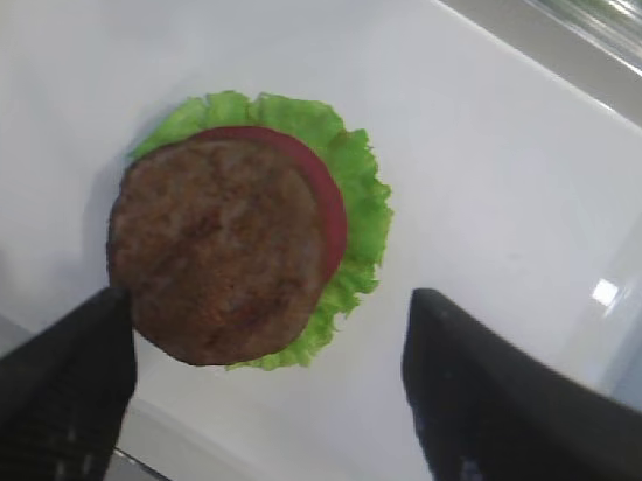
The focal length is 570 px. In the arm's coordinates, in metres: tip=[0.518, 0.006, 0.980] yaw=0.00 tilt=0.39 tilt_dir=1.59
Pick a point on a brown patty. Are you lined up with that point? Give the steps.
Brown patty: at (217, 242)
Going straight down, the gripper lands at: (272, 281)
Error right in the image: about -0.022 m
Error up in the image: about 0.015 m
Image right, in the arm's axes = (cos(yaw), sin(yaw)) = (cos(0.00), sin(0.00)) = (1.000, 0.000)
Image up, in the arm's axes = (-sin(yaw), cos(yaw)) = (0.000, 1.000)
Move = error right * image right + error up * image up = -0.022 * (1.000, 0.000) + 0.015 * (0.000, 1.000) = (-0.022, 0.015) m
Target = tip + move = (0.518, 0.006) + (-0.022, 0.015) = (0.496, 0.021) m
Length of the move = sqrt((-0.022)^2 + 0.015^2) = 0.027 m
Lined up (within 0.02 m)? 0.027 >= 0.02, so no
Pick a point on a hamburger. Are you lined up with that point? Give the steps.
Hamburger: at (251, 214)
Going straight down, the gripper lands at: (272, 281)
Error right in the image: about -0.008 m
Error up in the image: about 0.026 m
Image right, in the arm's axes = (cos(yaw), sin(yaw)) = (cos(0.00), sin(0.00)) = (1.000, 0.000)
Image up, in the arm's axes = (-sin(yaw), cos(yaw)) = (0.000, 1.000)
Move = error right * image right + error up * image up = -0.008 * (1.000, 0.000) + 0.026 * (0.000, 1.000) = (-0.008, 0.026) m
Target = tip + move = (0.518, 0.006) + (-0.008, 0.026) = (0.510, 0.032) m
Length of the move = sqrt((-0.008)^2 + 0.026^2) = 0.027 m
Lined up (within 0.02 m)? 0.027 >= 0.02, so no
